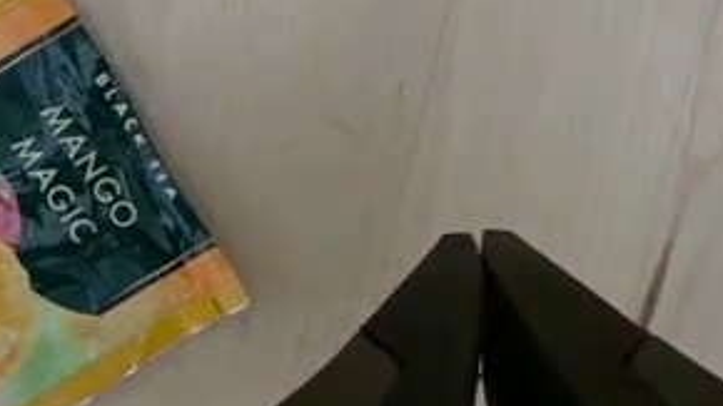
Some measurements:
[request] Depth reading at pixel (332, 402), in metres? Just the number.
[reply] 0.064
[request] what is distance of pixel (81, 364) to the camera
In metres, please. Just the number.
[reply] 0.135
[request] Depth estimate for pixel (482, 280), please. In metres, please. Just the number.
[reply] 0.094
